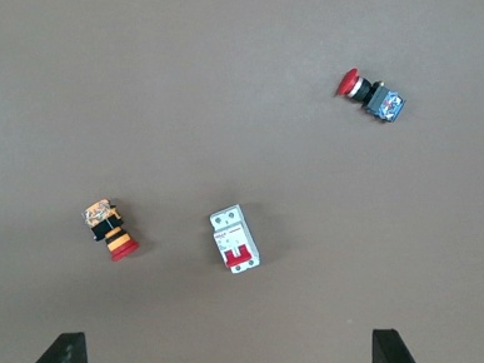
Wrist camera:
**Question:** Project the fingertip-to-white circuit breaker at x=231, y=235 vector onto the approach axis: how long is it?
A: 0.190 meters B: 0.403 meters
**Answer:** B

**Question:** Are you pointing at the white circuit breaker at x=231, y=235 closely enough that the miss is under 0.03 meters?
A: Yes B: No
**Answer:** B

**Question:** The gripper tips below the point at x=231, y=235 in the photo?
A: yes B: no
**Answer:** A

